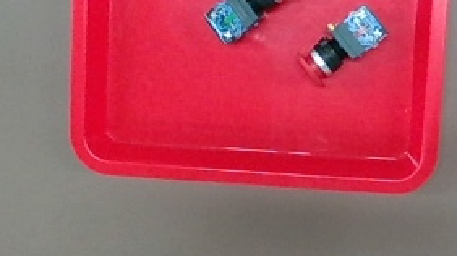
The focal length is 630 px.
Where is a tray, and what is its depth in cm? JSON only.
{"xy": [169, 102], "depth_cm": 59.3}
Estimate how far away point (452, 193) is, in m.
0.586
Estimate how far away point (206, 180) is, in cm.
56.9
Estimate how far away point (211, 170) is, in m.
0.568
